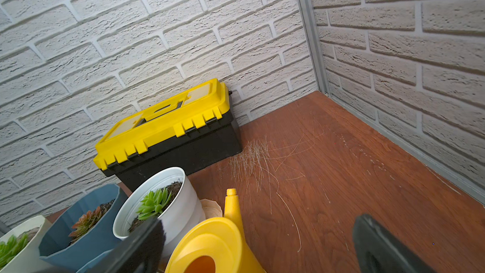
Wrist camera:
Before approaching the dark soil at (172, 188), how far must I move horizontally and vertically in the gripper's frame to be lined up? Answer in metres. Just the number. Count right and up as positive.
(-0.172, -0.204)
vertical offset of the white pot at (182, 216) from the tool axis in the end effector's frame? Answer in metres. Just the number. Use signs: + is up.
-0.185
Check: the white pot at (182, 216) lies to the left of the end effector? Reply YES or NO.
YES
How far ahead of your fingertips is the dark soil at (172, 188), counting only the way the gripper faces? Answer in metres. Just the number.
0.222
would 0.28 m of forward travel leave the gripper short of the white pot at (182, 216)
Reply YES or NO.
NO
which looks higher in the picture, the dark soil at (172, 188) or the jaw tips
the dark soil at (172, 188)
